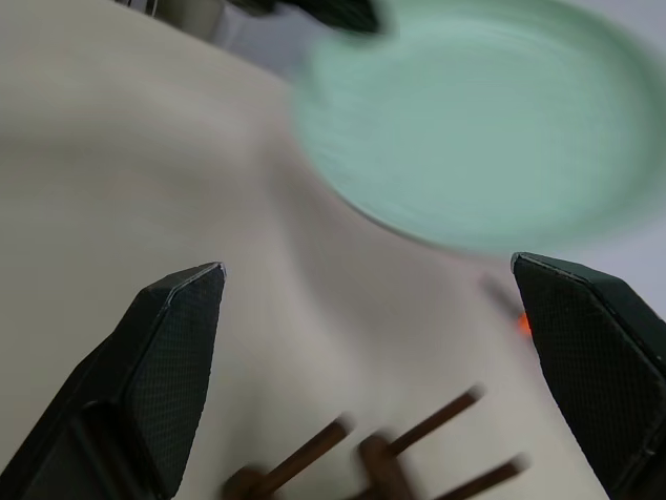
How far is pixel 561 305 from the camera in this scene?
0.268 ft

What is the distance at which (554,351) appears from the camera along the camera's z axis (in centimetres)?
8.5

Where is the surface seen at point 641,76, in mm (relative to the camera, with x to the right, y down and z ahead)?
(167, -94, 224)

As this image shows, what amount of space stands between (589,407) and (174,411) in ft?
0.237

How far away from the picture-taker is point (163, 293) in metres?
0.074

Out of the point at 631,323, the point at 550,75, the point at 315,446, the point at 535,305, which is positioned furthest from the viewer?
the point at 550,75

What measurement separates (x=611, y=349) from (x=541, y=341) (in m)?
0.023

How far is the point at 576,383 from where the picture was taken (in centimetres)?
7.7

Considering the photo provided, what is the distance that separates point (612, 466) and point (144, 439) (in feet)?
0.242

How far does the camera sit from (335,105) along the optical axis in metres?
0.242

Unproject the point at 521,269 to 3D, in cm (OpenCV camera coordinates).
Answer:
(4.4, 0.5, 9.8)

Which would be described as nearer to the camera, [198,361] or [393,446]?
[198,361]

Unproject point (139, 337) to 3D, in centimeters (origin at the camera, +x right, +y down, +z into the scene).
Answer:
(-3.1, 1.4, 6.5)

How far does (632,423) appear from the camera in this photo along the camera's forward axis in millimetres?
63

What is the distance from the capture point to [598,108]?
0.227 metres

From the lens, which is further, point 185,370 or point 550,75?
point 550,75

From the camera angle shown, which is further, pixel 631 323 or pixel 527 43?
pixel 527 43

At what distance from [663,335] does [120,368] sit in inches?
3.22

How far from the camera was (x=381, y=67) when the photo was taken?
0.831 feet

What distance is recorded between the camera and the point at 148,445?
0.204 ft

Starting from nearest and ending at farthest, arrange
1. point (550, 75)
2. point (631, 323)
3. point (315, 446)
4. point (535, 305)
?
point (631, 323), point (535, 305), point (315, 446), point (550, 75)

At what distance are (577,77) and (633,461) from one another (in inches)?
9.38
